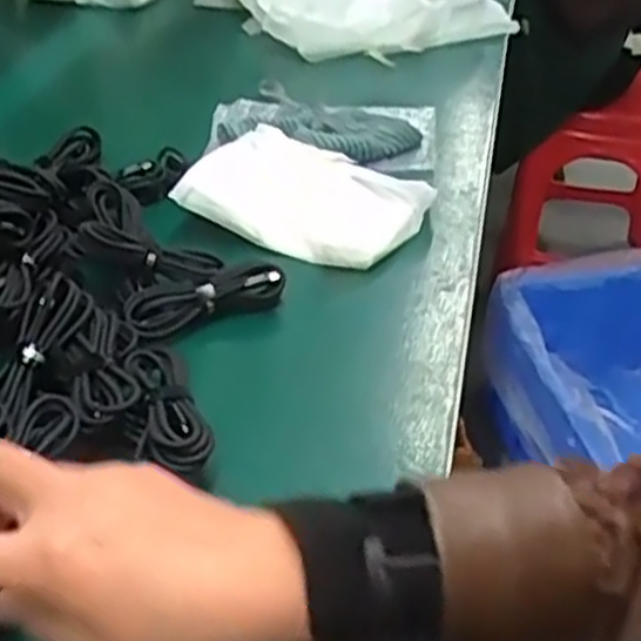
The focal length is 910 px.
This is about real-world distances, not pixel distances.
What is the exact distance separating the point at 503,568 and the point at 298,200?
42.3 centimetres

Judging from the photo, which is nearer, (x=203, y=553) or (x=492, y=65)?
(x=203, y=553)

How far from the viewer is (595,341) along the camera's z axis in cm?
161.3

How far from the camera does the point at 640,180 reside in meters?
1.895

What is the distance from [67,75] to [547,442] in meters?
0.833

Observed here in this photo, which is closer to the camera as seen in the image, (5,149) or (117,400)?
(117,400)

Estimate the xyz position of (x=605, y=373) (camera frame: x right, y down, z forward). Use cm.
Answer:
(51.4, 9.7, 161.6)

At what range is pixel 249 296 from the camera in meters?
0.623

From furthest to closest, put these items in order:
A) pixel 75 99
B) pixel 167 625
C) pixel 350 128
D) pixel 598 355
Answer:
pixel 598 355 → pixel 75 99 → pixel 350 128 → pixel 167 625

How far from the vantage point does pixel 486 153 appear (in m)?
0.815

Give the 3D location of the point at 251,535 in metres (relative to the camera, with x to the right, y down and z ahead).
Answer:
(-0.025, 0.079, 0.332)

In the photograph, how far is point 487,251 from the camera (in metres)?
2.074

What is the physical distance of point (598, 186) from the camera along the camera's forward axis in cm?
192.5

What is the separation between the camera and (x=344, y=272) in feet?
2.190

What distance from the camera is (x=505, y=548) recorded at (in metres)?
0.325

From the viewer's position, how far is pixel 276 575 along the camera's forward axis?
0.322 metres

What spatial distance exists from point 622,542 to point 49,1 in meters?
1.001

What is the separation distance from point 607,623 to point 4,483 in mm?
234

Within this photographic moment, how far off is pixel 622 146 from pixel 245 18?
91.9 cm

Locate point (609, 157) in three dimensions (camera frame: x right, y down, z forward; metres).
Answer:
(0.562, -0.316, 1.743)

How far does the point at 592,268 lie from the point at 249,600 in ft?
4.429

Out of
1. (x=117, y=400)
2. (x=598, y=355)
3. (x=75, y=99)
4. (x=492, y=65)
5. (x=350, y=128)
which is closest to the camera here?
(x=117, y=400)
